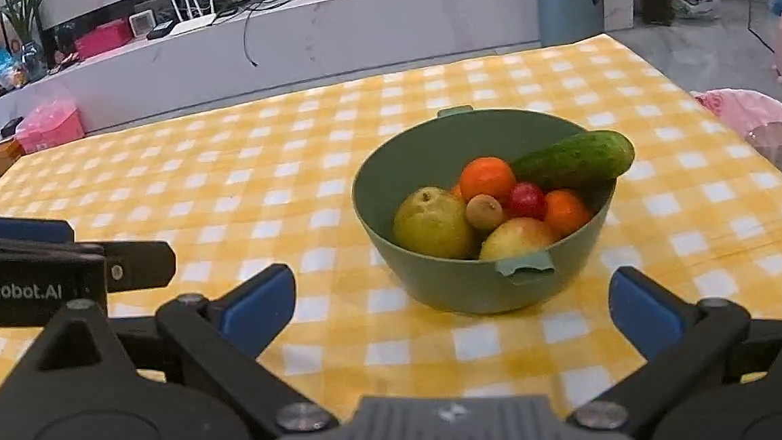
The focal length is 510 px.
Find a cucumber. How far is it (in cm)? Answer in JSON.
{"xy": [595, 156], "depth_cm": 32.6}
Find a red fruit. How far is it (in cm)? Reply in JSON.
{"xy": [527, 199], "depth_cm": 37.0}
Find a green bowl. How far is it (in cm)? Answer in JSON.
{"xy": [433, 153], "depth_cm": 45.5}
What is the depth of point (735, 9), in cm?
216.3
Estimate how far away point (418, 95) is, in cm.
69.7
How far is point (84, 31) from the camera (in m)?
1.945
